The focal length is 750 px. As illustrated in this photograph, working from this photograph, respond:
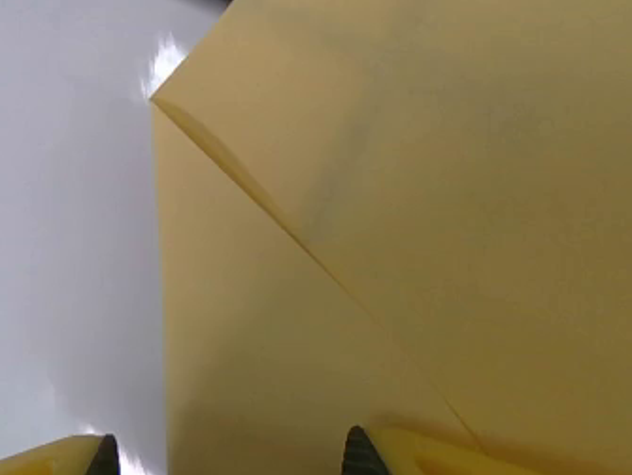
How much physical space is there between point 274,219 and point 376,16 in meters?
0.028

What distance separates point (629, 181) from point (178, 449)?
0.067m

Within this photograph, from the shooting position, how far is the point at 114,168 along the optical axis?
0.343 feet

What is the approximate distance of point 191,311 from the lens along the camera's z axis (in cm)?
10.2

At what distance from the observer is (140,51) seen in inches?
4.02

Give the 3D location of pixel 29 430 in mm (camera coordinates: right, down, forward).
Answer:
(-44, 30, 112)

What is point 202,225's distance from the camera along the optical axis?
0.329ft

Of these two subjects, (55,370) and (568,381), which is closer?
(568,381)

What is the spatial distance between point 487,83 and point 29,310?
0.073m

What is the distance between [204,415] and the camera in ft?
0.335

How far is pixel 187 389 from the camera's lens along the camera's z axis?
103mm

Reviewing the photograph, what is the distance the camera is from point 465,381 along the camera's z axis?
0.301ft

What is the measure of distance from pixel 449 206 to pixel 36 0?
6.8cm

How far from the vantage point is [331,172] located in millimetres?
94

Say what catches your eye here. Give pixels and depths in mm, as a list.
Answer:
- paper (521, 76): 88 mm

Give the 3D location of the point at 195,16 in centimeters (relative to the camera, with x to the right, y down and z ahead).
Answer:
(-1.6, -3.0, 9.9)

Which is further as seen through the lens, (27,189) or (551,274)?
(27,189)
